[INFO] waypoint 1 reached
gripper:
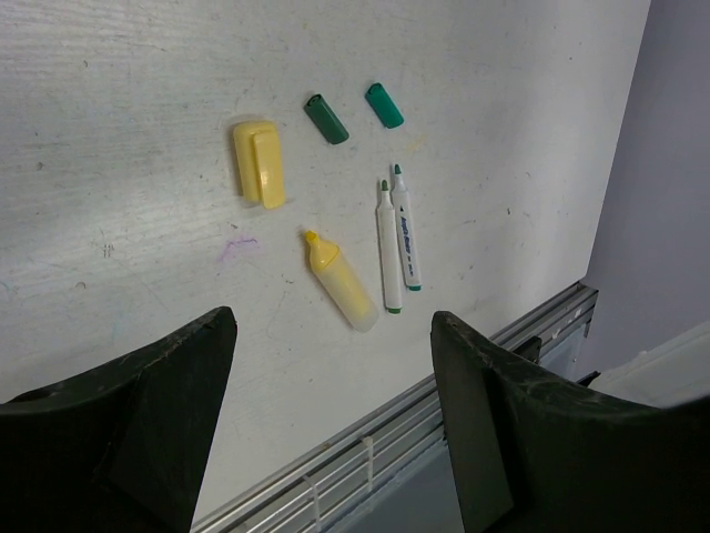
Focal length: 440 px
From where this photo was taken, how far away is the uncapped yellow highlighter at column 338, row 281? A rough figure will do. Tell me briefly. Estimated at 298 millimeters.
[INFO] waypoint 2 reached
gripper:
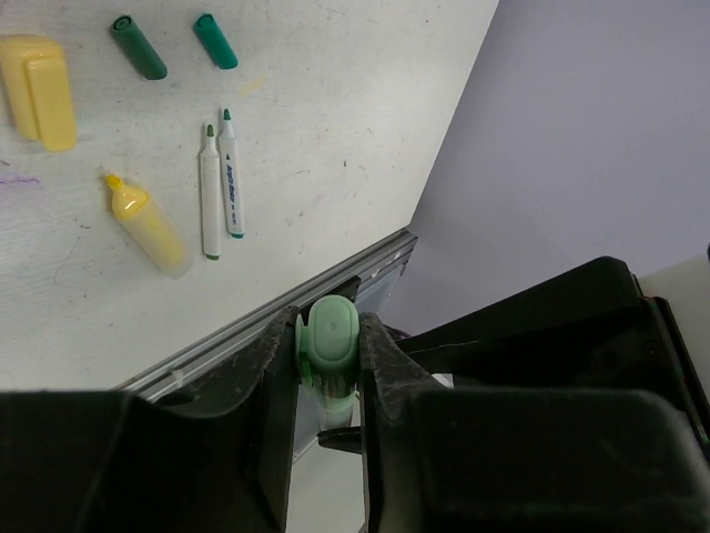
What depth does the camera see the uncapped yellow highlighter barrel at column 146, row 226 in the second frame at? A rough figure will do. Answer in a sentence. Its depth is about 269 millimeters.
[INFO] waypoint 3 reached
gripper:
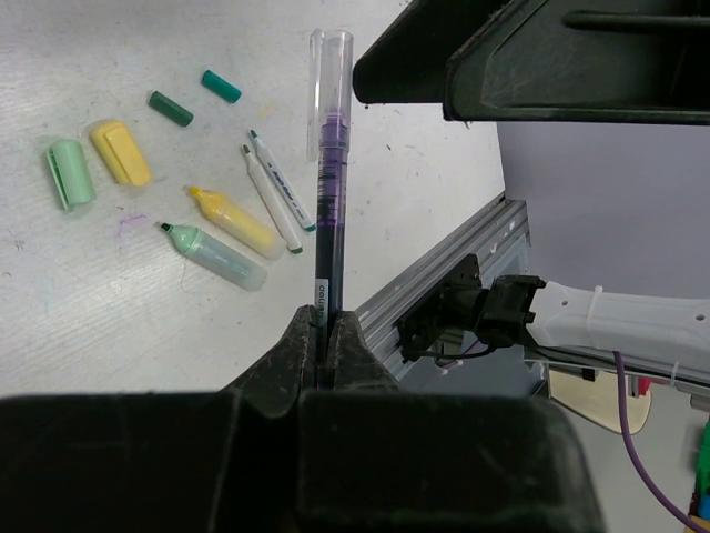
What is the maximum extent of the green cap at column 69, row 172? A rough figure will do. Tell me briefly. 42 millimeters.
